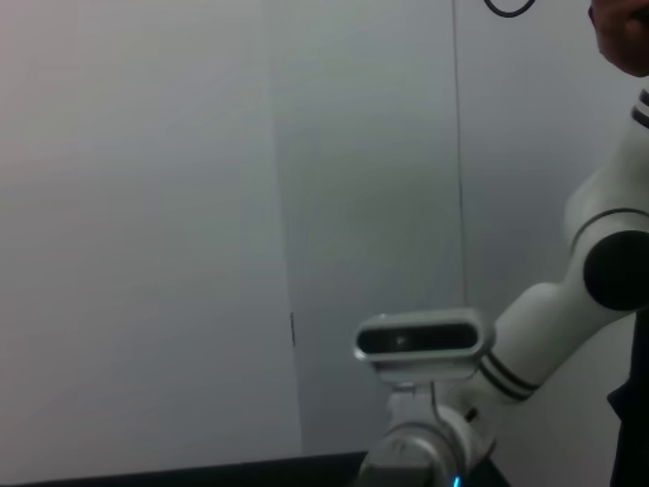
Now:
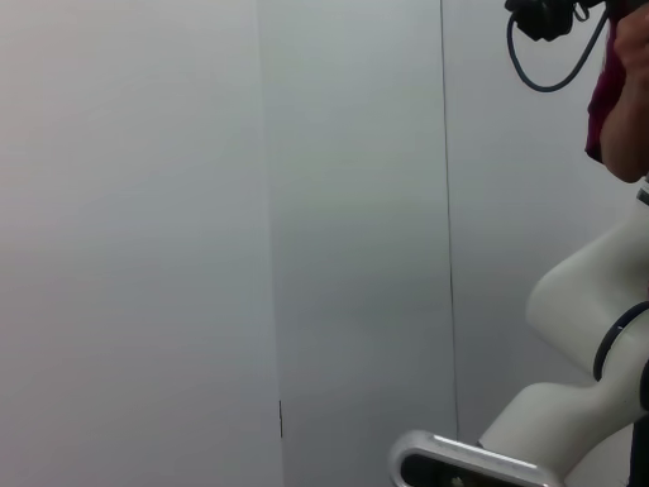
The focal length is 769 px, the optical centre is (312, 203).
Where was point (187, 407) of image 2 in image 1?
[200, 321]
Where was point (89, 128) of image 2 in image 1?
[87, 55]
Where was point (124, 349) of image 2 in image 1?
[136, 269]
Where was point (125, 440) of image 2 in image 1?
[143, 353]
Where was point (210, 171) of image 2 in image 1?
[209, 94]
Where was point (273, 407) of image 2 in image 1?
[281, 319]
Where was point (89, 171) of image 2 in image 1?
[90, 98]
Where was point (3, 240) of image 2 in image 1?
[12, 169]
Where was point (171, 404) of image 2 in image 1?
[184, 318]
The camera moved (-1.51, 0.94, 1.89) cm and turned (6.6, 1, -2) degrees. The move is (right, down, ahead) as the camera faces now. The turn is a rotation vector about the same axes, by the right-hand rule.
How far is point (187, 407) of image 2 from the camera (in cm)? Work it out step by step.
In image 1: (200, 321)
Lens distortion: small
With the camera's turn undone = (200, 321) rotated by (-6.6, -1, 2) degrees = (178, 410)
Parallax in x = 178 - 187 = -9 px, too small to triangulate
Depth ~ 85.7 cm
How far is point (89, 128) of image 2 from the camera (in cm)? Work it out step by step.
In image 1: (87, 55)
Lens distortion: small
With the camera's turn undone = (87, 55) rotated by (-6.6, -1, 2) degrees = (80, 137)
Parallax in x = 80 - 89 = -9 px, too small to triangulate
Depth ~ 81.9 cm
